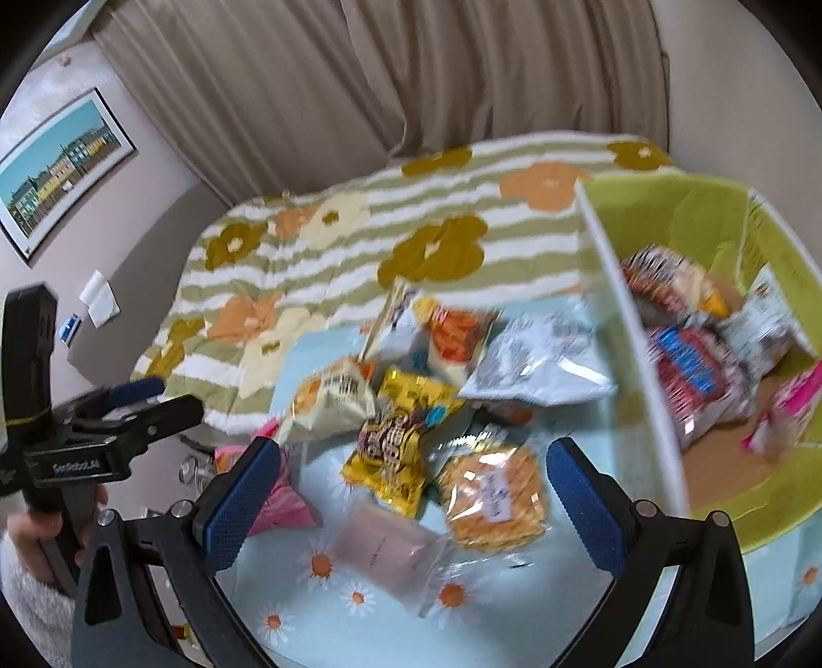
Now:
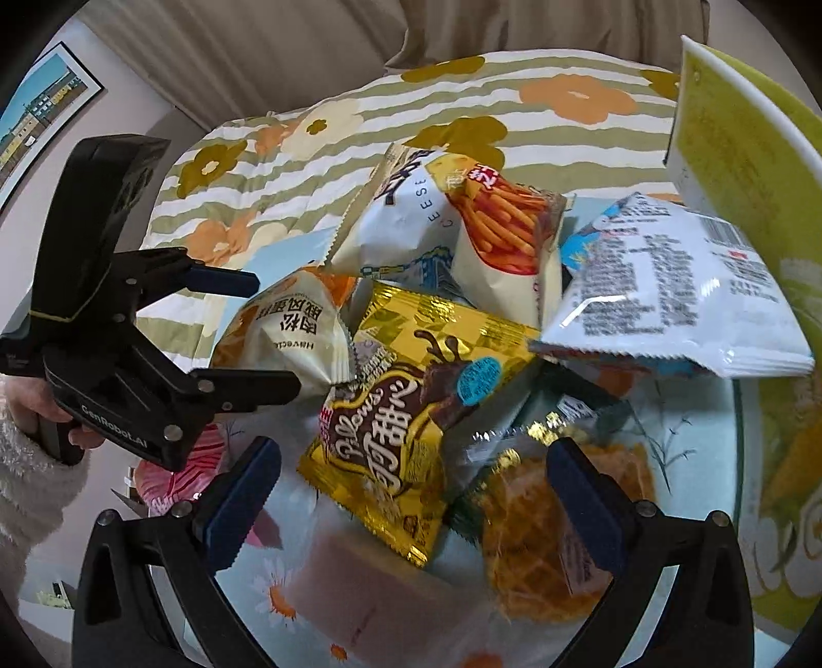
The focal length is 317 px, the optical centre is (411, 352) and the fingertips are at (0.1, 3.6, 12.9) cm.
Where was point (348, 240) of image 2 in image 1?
[372, 346]
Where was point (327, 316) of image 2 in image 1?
[361, 385]
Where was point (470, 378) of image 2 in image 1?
[432, 414]
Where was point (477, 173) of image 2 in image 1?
[436, 313]
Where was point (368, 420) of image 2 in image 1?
[384, 434]
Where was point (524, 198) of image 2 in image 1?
[462, 322]
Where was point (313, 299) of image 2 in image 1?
[354, 376]
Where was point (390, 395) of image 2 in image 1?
[395, 422]
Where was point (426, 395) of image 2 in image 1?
[412, 421]
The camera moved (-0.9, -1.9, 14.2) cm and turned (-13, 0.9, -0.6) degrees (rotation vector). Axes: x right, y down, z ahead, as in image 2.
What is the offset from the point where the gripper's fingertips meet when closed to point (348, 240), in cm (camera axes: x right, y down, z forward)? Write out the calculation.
In image 1: (372, 346)
Lens distortion: too large to triangulate
Depth by eye: about 14.1 cm
Right of the camera: about -3.0 cm
Down from the camera: about -5.3 cm
From the fingertips = (right, down, depth) - fingertips = (-3.0, -5.3, 14.1) - (0.1, 3.6, 12.9) = (-3.1, -8.9, 1.2) cm
Between the fingers? no
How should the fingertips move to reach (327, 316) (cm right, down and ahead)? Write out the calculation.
In image 1: (361, 385)
Lens distortion: too large to triangulate
Depth by eye: about 14.9 cm
Right of the camera: about -4.1 cm
Down from the camera: about -1.7 cm
From the fingertips = (right, down, depth) - fingertips = (-4.1, -1.7, 14.9) - (0.1, 3.6, 12.9) = (-4.2, -5.3, 2.0) cm
Between the fingers? no
